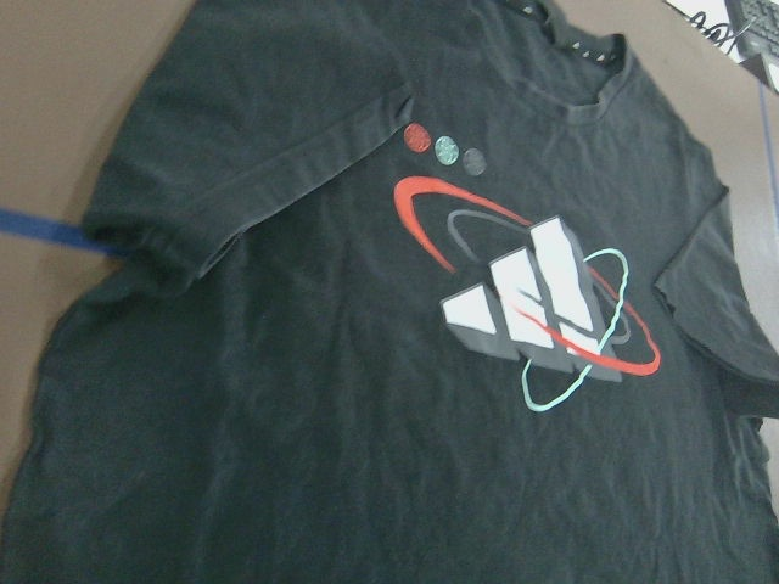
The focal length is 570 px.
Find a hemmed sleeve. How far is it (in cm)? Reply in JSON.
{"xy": [699, 286], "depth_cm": 53.0}
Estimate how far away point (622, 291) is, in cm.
45.9
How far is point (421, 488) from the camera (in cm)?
30.9
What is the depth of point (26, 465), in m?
0.221
